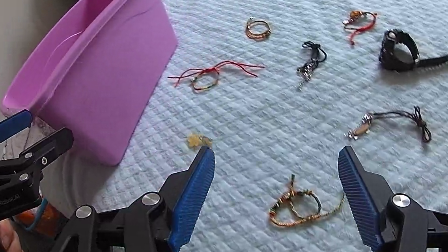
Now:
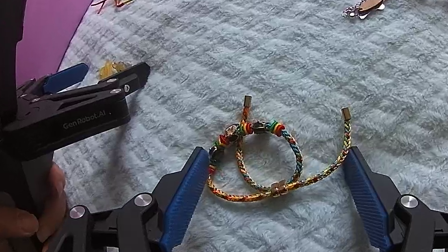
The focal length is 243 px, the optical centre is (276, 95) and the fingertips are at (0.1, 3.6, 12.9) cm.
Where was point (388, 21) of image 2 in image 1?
[369, 140]
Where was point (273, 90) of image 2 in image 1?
[304, 174]
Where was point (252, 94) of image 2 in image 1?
[295, 174]
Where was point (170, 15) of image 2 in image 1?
[242, 114]
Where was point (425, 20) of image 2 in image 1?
[391, 140]
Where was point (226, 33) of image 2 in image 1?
[280, 137]
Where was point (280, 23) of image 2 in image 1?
[311, 136]
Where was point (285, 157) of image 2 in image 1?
[308, 207]
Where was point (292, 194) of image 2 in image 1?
[315, 221]
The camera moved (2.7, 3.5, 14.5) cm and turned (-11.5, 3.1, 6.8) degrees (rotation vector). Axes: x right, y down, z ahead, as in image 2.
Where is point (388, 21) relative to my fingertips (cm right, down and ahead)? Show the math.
In image 1: (369, 140)
Lens distortion: too large to triangulate
Estimated depth ≈ 14.4 cm
Right of the camera ≈ 7.5 cm
Down from the camera ≈ -5.0 cm
Offset = (right, down, depth) - fingertips = (7.5, -5.0, 14.4) - (0.1, 3.6, 12.9) = (7.4, -8.6, 1.5) cm
Would the fingertips close on that exact spot? no
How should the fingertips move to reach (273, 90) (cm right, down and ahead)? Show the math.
In image 1: (304, 174)
Lens distortion: too large to triangulate
Estimated depth ≈ 13.9 cm
Right of the camera = (x - centre x) · depth / focal length = (273 - 276) · 13.9 / 243 = -0.2 cm
Down from the camera = (y - centre y) · depth / focal length = (90 - 95) · 13.9 / 243 = -0.3 cm
Offset = (right, down, depth) - fingertips = (-0.2, -0.3, 13.9) - (0.1, 3.6, 12.9) = (-0.3, -3.9, 1.0) cm
Would the fingertips close on that exact spot? no
